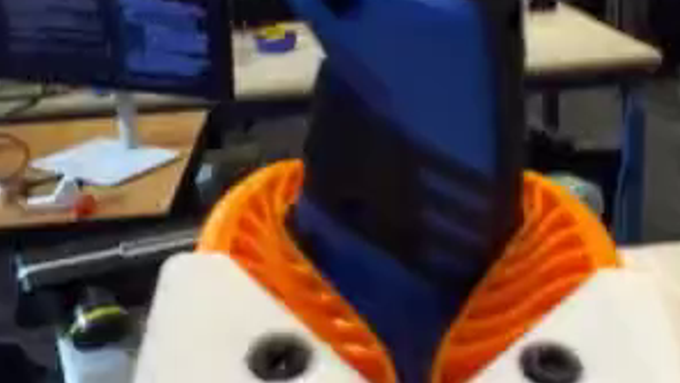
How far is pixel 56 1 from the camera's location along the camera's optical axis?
5.013 feet

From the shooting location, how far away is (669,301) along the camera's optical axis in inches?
30.29

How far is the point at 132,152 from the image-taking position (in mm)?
1653

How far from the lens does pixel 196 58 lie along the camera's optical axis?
57.64 inches

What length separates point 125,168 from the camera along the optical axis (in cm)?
157.4

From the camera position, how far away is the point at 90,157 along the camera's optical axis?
1650 millimetres

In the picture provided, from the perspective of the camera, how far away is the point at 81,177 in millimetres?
1547

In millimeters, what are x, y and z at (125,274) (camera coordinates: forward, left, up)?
(283, 70, -27)

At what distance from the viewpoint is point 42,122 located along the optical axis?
1.964 meters

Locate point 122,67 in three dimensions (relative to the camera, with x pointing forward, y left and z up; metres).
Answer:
(1.523, 0.389, 0.225)

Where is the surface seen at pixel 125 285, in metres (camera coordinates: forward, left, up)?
(0.285, 0.070, -0.031)

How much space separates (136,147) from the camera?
167.9 centimetres
